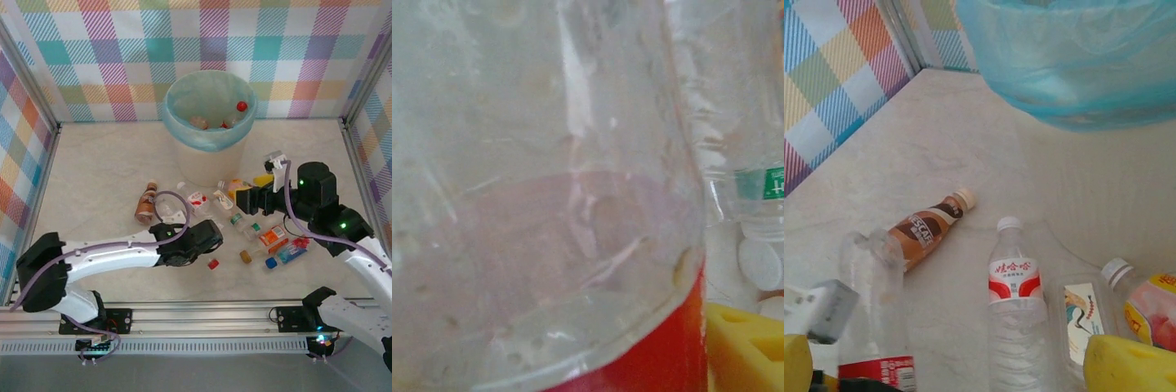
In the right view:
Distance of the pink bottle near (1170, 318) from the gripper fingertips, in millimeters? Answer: 282 mm
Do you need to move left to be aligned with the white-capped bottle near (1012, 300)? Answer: No
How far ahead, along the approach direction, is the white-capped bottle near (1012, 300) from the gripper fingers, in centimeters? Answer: 21.4 cm
